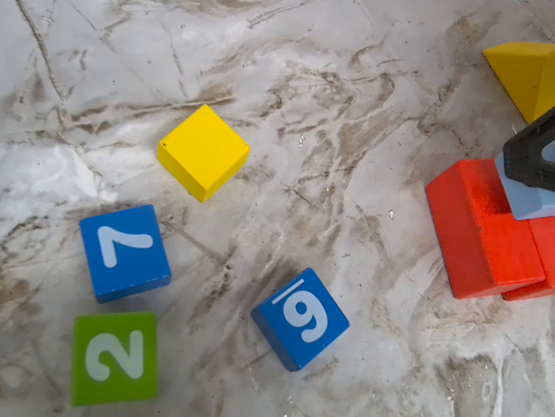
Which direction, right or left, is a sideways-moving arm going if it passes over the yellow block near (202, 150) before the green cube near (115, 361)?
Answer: left
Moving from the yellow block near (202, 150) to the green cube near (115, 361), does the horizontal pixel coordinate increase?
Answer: no
